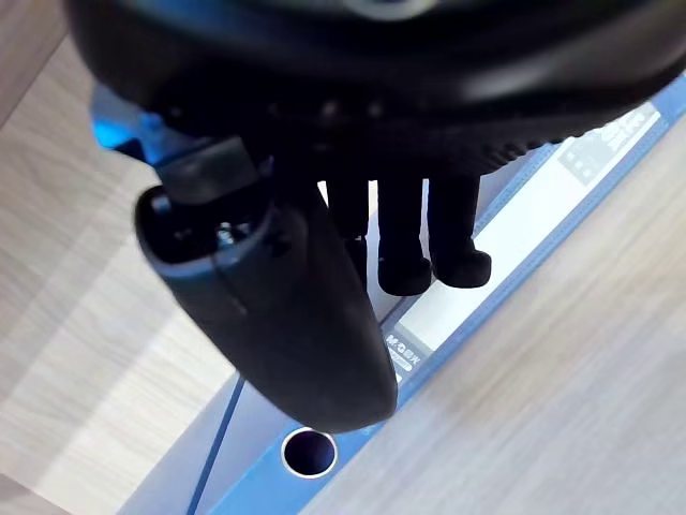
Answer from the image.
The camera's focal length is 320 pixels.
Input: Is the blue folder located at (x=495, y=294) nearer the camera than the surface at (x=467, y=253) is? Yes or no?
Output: no
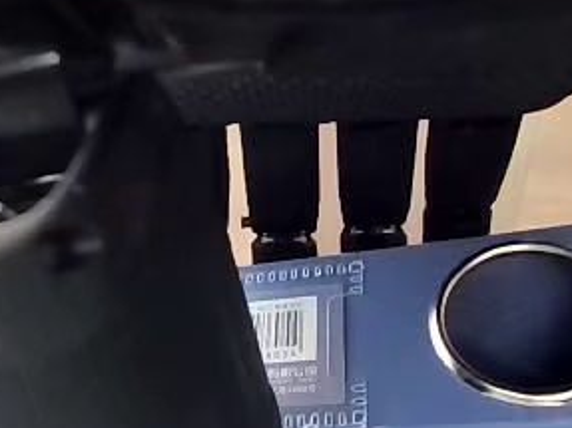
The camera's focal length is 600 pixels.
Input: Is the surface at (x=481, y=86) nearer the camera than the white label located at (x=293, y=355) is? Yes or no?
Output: yes
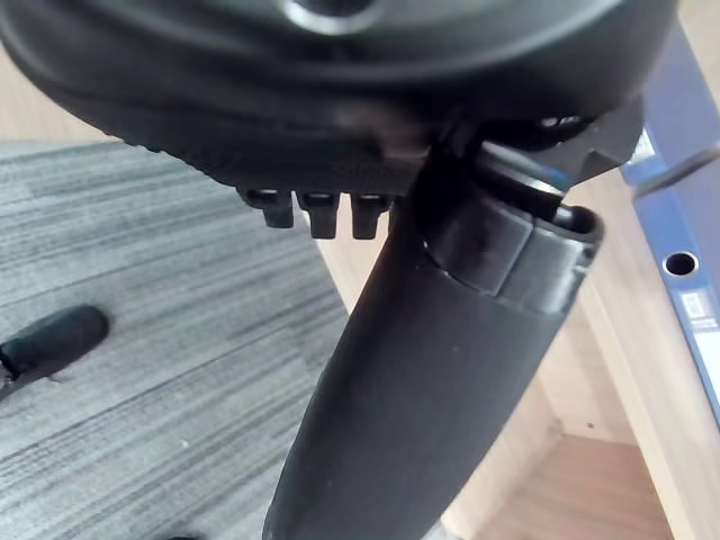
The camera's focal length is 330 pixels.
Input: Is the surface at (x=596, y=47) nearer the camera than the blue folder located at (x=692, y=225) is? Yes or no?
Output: yes
